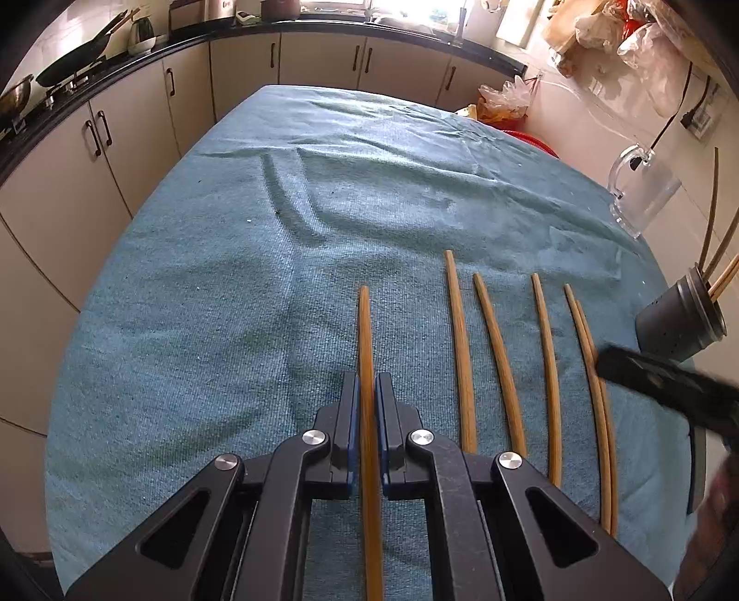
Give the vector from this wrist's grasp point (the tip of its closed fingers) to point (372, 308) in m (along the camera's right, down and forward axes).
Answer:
(0.003, -0.035, 0.019)

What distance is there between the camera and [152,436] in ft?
0.304

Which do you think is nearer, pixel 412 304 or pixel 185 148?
pixel 412 304

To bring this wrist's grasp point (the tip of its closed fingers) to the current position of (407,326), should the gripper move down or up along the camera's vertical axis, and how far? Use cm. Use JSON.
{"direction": "up", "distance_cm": 2.5}

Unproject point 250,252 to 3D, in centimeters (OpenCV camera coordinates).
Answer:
(-6.8, -3.2, 15.3)

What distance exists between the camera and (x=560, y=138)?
67.5 centimetres

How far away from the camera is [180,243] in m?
0.147

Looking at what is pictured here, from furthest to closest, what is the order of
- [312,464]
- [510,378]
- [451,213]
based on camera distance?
[451,213]
[510,378]
[312,464]

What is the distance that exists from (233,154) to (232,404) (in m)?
0.204

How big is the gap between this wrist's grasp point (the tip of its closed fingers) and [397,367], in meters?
0.017

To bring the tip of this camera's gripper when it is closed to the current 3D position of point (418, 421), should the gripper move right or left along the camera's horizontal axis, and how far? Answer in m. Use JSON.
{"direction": "right", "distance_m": 0.017}

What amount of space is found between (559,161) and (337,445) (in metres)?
0.538

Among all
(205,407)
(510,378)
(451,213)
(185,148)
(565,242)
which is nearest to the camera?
(205,407)

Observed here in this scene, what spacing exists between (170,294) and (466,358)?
164mm

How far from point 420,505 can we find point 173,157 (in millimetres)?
1333

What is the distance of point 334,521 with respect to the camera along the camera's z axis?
0.311ft

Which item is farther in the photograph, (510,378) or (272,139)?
(272,139)

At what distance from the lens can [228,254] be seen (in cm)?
15.0

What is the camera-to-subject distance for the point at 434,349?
14.4 centimetres

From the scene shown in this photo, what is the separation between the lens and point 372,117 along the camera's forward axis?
0.278 meters

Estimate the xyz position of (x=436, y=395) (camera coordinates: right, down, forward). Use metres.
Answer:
(0.034, 0.043, 0.131)

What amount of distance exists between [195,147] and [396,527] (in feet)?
1.052

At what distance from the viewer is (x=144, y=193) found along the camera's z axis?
0.741m

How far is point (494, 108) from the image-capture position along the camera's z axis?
0.824 m

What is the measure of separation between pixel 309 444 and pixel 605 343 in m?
0.238

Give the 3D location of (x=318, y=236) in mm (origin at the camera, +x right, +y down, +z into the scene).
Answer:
(-30, -44, 167)

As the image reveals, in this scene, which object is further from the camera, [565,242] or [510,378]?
[565,242]
